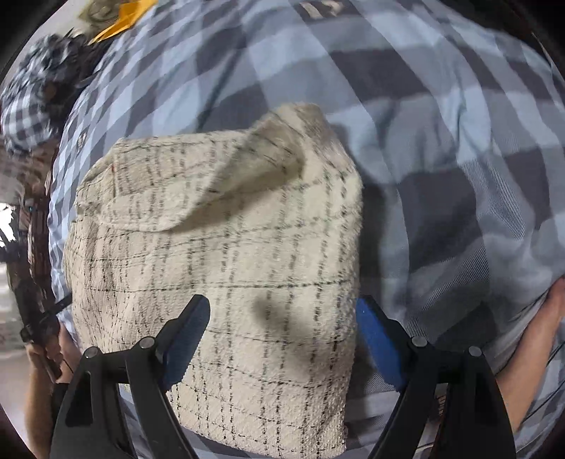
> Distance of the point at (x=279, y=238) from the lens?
0.140 m
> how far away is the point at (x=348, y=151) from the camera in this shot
0.131 m
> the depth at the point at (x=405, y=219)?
0.120 m
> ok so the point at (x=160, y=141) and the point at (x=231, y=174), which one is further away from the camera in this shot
The point at (x=160, y=141)
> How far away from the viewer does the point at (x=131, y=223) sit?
0.186 m
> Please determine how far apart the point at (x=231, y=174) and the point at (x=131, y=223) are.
0.131 m
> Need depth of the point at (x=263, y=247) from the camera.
0.143 m
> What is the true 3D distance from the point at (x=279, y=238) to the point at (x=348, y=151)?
0.074 m
